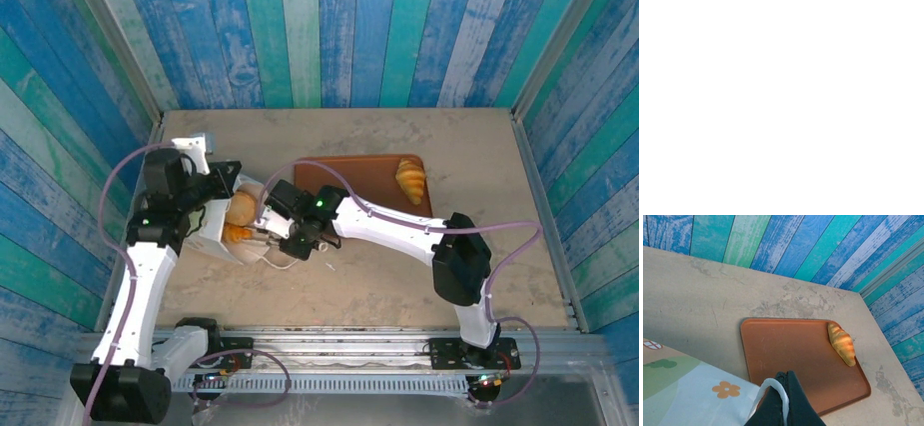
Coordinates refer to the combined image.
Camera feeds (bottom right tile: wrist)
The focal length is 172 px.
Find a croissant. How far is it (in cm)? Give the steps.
Location: (841, 343)
Edges: (827, 325), (854, 357)
Apparent size = sqrt((854 - 827)^2 + (357 - 325)^2) = 42 px
True size ≈ 13.4 cm
Depth = focal length * true size / apparent size = 172 * 13.4 / 42 = 54.9 cm
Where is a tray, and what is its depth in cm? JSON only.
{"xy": [792, 355], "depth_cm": 46.4}
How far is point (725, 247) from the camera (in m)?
0.520
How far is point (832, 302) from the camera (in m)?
0.724
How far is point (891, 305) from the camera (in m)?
0.824
